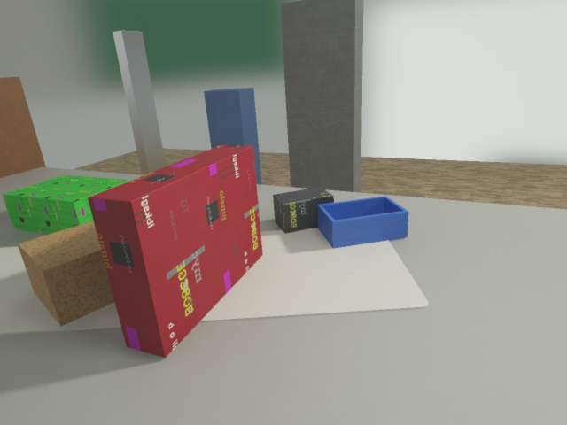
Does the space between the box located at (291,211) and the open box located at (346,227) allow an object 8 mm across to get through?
No
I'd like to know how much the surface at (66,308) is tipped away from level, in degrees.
90
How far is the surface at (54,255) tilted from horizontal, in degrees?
0
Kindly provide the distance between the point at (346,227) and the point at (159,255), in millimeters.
276
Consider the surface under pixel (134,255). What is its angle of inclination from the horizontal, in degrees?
90
